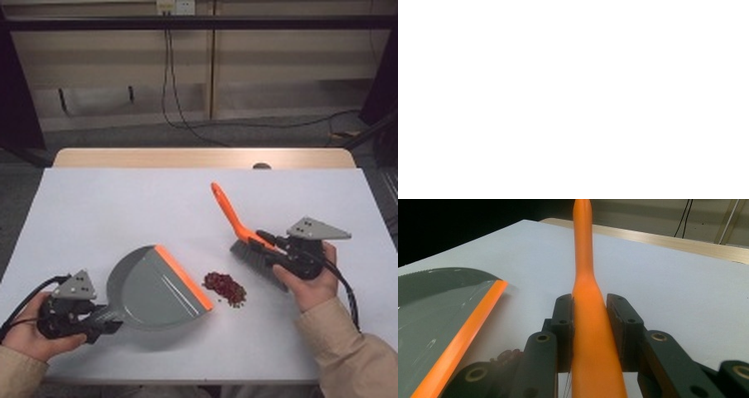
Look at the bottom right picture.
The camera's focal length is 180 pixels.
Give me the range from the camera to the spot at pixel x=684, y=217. 1161 millimeters
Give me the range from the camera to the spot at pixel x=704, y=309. 201 millimeters
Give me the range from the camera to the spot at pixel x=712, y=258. 279 millimeters
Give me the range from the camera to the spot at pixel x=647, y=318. 201 millimeters
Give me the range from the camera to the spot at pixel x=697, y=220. 1135 millimeters
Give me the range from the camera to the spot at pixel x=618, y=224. 1464 millimeters
